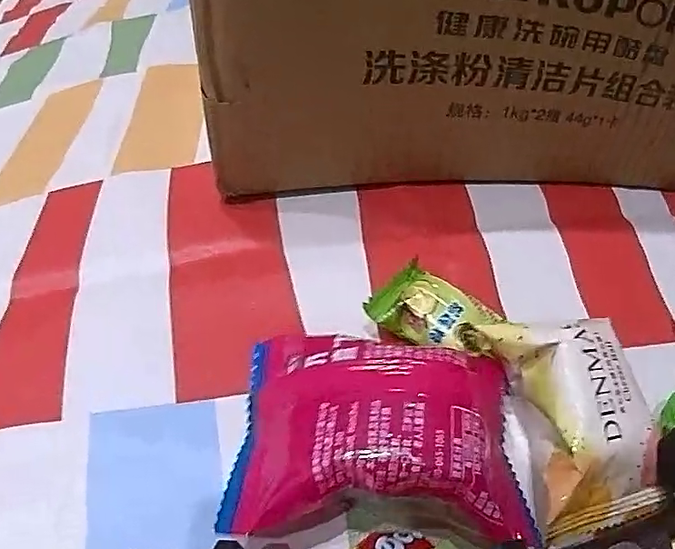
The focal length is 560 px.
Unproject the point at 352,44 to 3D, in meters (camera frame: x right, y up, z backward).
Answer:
(0.004, 0.075, -0.169)

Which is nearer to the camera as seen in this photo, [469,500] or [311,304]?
[469,500]

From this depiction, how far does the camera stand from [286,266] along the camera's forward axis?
0.190m

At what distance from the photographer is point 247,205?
212 millimetres

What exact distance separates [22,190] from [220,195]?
100 mm

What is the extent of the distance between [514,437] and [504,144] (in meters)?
0.116

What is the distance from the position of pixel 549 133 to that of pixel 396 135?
0.197 feet

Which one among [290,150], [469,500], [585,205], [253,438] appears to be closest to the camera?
[469,500]

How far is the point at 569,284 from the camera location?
187mm

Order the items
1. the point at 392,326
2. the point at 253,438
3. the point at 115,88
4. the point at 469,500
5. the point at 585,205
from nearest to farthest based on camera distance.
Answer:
the point at 469,500
the point at 253,438
the point at 392,326
the point at 585,205
the point at 115,88

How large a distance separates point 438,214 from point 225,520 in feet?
0.446

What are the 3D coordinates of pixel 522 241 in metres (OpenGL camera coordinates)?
(0.068, 0.014, -0.201)

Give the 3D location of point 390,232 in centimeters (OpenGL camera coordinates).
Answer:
(1.9, 1.6, -20.2)

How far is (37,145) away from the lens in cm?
25.5

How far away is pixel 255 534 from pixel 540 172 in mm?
178

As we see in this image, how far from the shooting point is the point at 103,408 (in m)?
0.152

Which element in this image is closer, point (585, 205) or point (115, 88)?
point (585, 205)

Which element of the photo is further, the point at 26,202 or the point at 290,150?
the point at 26,202

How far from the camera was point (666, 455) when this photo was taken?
0.119 metres

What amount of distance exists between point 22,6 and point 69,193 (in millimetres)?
404

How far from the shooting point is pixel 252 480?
0.401ft

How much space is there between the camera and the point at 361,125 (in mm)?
195

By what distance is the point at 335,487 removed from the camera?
116 mm
